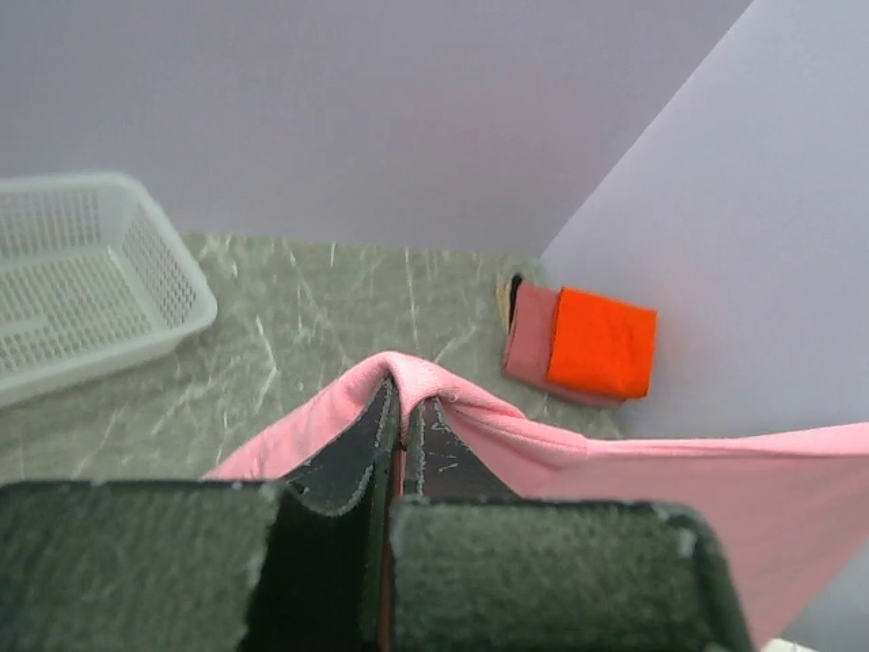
width across the cloth at (604, 336) ... 16.5 centimetres
the cloth at (604, 336) depth estimate ... 90.3 centimetres
